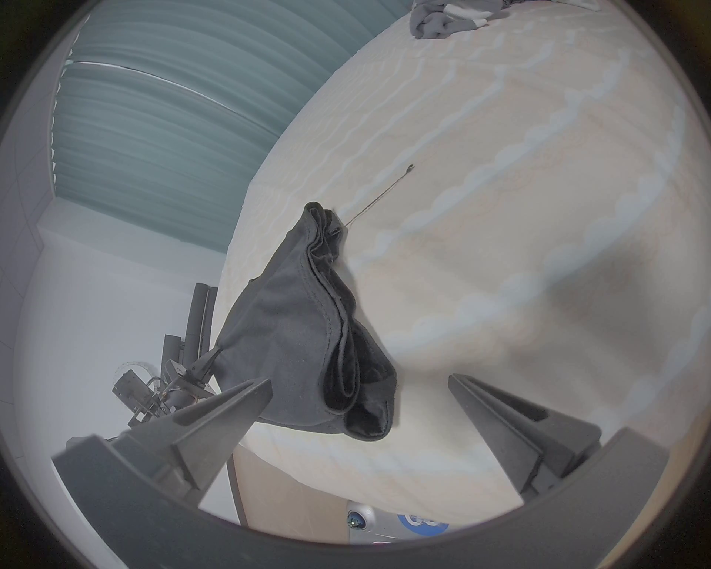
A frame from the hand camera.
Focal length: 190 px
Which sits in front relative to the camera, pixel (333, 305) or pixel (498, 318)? Closer: pixel (498, 318)
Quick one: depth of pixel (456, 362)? 8.8 centimeters, roughly.
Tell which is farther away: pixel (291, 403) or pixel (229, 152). That would be pixel (229, 152).
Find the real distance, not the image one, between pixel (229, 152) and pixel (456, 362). I'd say 191.0 centimeters.
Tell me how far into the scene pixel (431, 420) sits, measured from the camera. I'd say 8.6 centimeters.
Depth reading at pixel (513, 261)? About 8.0 centimeters from the camera.
